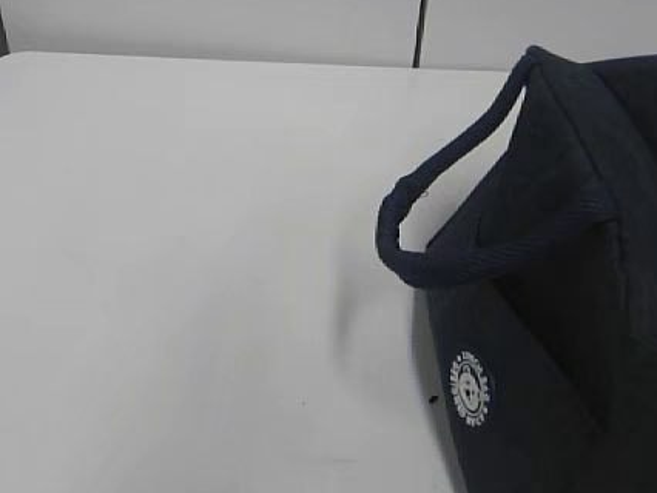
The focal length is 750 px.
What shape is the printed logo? The printed logo is round.
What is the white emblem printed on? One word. Bag
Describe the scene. A dark navy fabric bag with a thick rope-like handle is on the right side of a white surface. A white printed emblem is visible on the bag. The rest of the surface is mostly empty, apart from a few small dark specks.
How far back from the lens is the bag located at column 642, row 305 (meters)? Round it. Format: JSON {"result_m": 0.28}
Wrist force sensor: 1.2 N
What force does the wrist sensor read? 1.2 N
